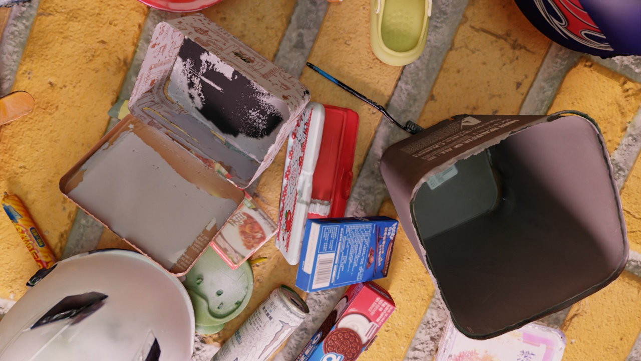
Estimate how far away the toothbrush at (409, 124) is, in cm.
61.7
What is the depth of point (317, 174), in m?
0.536
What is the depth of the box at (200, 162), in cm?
54.1
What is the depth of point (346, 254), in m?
0.581
